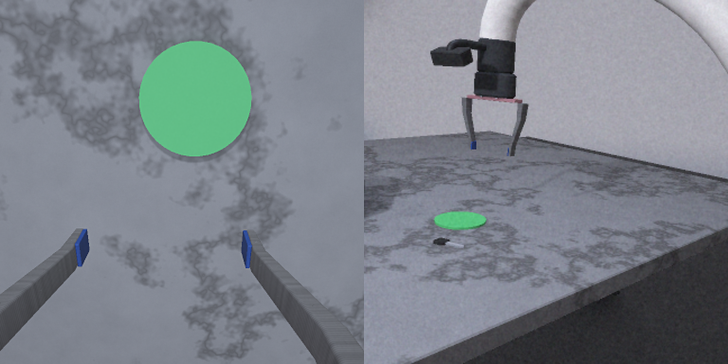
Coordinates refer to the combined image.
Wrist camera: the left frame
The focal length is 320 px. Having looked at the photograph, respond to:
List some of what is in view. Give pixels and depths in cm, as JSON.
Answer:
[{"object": "coaster", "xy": [195, 98], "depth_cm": 25.7}]

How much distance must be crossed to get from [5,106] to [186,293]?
0.785 ft

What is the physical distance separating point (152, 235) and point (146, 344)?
13.6 centimetres

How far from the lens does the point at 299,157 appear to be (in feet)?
0.904

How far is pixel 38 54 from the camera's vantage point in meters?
0.251

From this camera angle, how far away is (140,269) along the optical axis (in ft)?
1.043

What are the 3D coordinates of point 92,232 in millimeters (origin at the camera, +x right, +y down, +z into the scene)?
(-85, 48, 305)

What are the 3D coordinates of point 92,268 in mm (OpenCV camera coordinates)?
(-89, 86, 319)

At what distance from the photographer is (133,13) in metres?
0.240

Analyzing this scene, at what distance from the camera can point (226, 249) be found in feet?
1.011

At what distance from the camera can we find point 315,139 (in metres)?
0.270

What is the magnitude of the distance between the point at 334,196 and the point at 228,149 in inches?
4.22

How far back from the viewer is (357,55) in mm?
247

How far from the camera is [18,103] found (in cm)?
26.5
